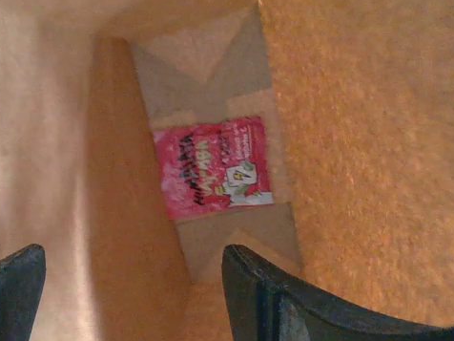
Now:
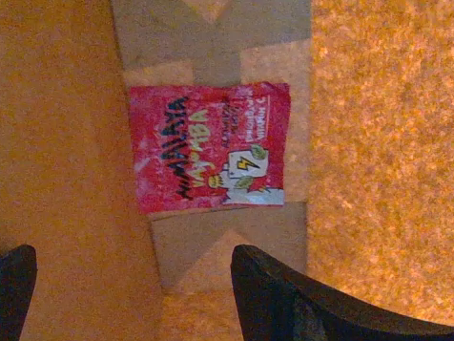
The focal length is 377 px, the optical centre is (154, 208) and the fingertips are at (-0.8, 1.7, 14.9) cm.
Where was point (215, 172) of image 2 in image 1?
[219, 183]
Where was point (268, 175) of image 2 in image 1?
[258, 182]
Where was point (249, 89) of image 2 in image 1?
[234, 123]
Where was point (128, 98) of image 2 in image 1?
[153, 139]
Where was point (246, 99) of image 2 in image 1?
[233, 130]
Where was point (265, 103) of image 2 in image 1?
[247, 131]
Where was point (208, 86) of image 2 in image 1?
[206, 124]
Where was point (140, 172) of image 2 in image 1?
[166, 188]
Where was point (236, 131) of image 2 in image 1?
[229, 152]
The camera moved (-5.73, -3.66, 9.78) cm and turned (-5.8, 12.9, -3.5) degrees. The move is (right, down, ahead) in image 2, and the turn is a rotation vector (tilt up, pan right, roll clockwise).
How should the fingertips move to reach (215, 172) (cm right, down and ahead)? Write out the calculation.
In image 1: (219, 183)
Lens distortion: small
Without the rotation = (219, 183) rotated by (5.8, -12.9, 3.5) degrees = (136, 146)
Disparity in x = 136 - 215 = -79 px
Pixels from centre = 136 - 154 = -18 px
Depth = (focal length × move right - pixels from centre × move ahead) / disparity = (377 × (-5.73) - (-18) × 9.78) / (-79) = (-2160.21 - (-176.04)) / (-79) = -1984.17 / (-79) = 25.1 cm
Right of the camera = (x - centre x) × depth / focal length = (215 - 154) × 25.1 / 377 = 4.1 cm
Down from the camera = (y - centre y) × depth / focal length = (172 - 208) × 25.1 / 377 = -2.4 cm
Offset = (right, down, depth) - fingertips = (4.1, -2.4, 25.1) - (-0.8, 1.7, 14.9) = (4.9, -4.1, 10.2) cm
Is that point where the fingertips would close? no
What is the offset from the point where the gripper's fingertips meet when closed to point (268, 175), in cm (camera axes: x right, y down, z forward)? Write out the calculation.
In image 1: (258, 182)
Lens distortion: small
Without the rotation = (258, 182) rotated by (5.8, -12.9, 3.5) degrees = (174, 148)
Disparity in x = 174 - 268 = -94 px
Pixels from centre = 174 - 154 = 20 px
Depth = (focal length × move right - pixels from centre × move ahead) / disparity = (377 × (-5.73) - 20 × 9.78) / (-94) = (-2160.21 - 195.6) / (-94) = -2355.81 / (-94) = 25.1 cm
Right of the camera = (x - centre x) × depth / focal length = (268 - 154) × 25.1 / 377 = 7.6 cm
Down from the camera = (y - centre y) × depth / focal length = (175 - 208) × 25.1 / 377 = -2.2 cm
Offset = (right, down, depth) - fingertips = (7.6, -2.2, 25.1) - (-0.8, 1.7, 14.9) = (8.4, -3.9, 10.2) cm
Is that point where the fingertips would close? no
